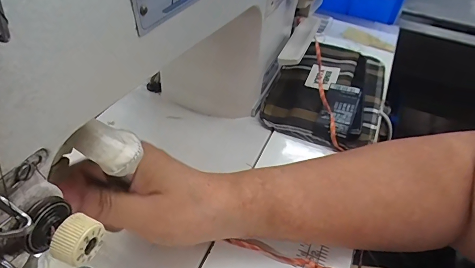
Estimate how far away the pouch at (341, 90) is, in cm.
43.2
